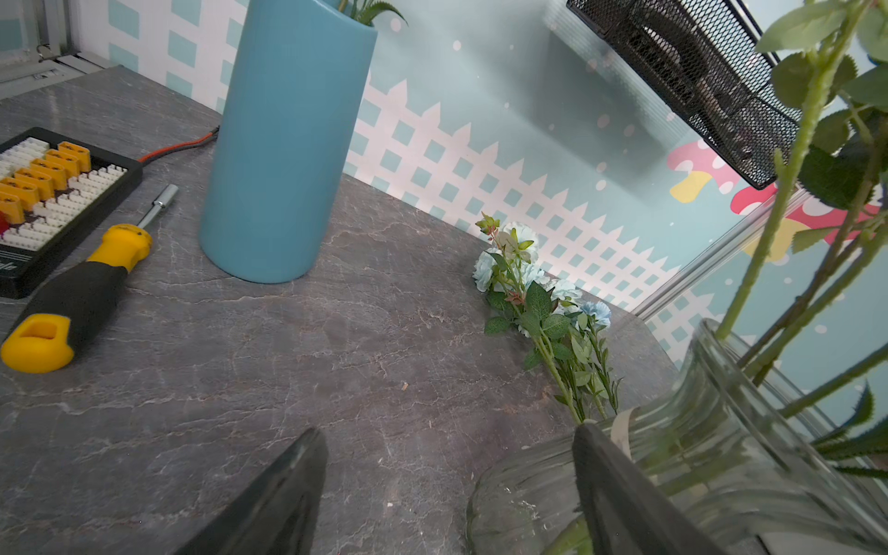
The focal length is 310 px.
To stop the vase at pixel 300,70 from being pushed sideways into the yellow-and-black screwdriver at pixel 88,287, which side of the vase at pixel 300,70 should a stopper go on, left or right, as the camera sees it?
left
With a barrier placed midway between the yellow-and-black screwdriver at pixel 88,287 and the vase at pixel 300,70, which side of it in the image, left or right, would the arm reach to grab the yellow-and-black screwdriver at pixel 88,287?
left
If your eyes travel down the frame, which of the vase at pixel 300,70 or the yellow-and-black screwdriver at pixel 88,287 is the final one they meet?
the yellow-and-black screwdriver
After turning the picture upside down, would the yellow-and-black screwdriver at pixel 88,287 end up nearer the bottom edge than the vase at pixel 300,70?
no
